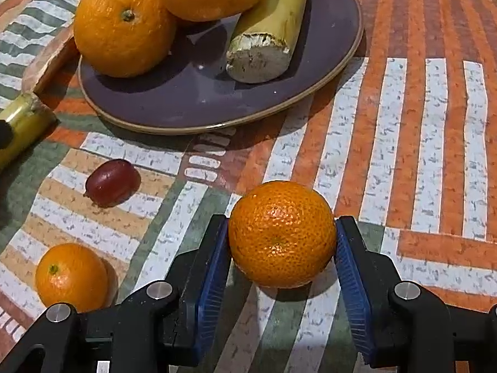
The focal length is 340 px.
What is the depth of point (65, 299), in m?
0.106
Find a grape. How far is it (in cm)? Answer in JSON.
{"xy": [111, 182], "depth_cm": 15.2}
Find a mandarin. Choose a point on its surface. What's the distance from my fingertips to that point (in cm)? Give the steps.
Where the fingertips would meet: at (282, 238), depth ≈ 12.9 cm
Mandarin: at (281, 232), depth ≈ 10.1 cm
Ahead = object depth − fingertip depth = 10.1 − 12.9 = -2.8 cm
Right of the fingertips ≈ 0.0 cm
Down from the fingertips ≈ -1.0 cm
Straight-line distance = √(ahead² + right² + down²) = √((-2.8)² + 0.0² + (-1.0)²) = 3.0 cm
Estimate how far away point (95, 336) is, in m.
0.062
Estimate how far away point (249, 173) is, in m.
0.163
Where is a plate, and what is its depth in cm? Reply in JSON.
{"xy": [334, 36], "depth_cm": 19.5}
